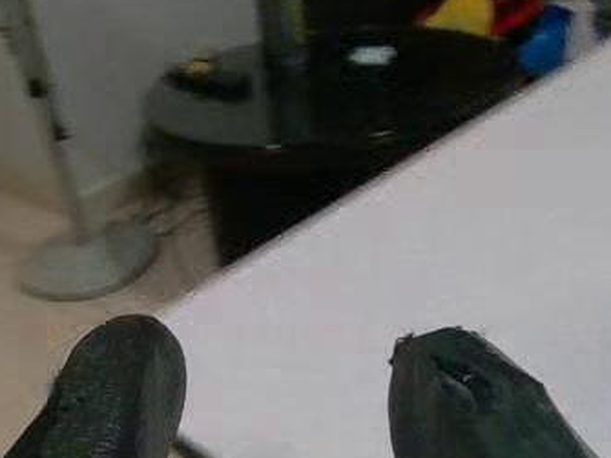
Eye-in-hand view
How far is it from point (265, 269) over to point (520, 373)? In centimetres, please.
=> Looks like 34.8 cm.
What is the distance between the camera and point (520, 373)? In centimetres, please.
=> Point (520, 373) sits about 8.2 cm away.
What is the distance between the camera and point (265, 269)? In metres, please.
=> Somewhere near 0.427 m.
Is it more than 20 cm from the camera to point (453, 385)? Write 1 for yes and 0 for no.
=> 0
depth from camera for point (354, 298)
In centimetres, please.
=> Close to 39.9 cm.
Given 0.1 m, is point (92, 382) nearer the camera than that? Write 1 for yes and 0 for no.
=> 1
